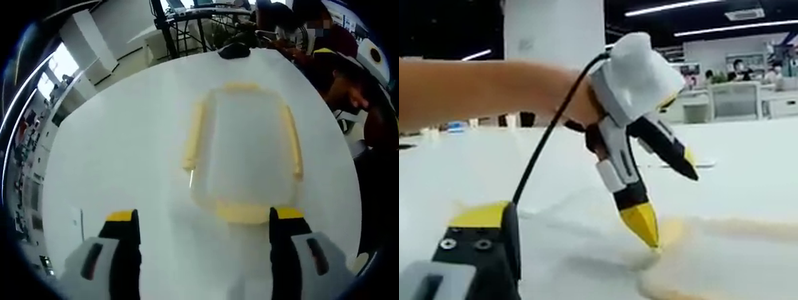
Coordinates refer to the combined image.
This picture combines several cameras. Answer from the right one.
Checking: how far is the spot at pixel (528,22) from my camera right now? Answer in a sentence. The z-distance from the camera to the spot at pixel (528,22) is 3.43 meters.
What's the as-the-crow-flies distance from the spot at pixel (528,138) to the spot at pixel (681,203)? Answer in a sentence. Measured point to point, the spot at pixel (528,138) and the spot at pixel (681,203) are 1.05 meters apart.
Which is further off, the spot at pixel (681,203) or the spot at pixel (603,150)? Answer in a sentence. Comparing the spot at pixel (603,150) and the spot at pixel (681,203), the more distant object is the spot at pixel (681,203).
